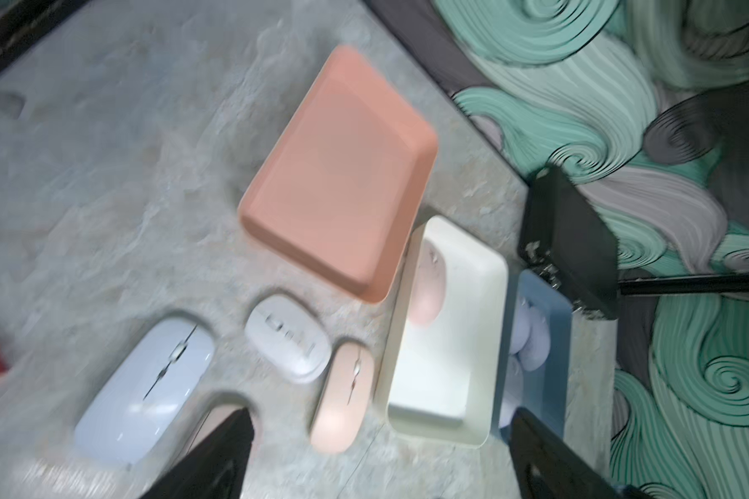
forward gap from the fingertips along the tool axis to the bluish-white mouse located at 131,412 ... 0.08 meters
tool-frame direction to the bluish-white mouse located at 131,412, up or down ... Down
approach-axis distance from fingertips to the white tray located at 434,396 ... 0.22 meters
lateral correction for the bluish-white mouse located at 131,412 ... Left
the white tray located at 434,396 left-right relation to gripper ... Right
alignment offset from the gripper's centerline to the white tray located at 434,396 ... Right by 0.08 meters, down by 0.27 meters
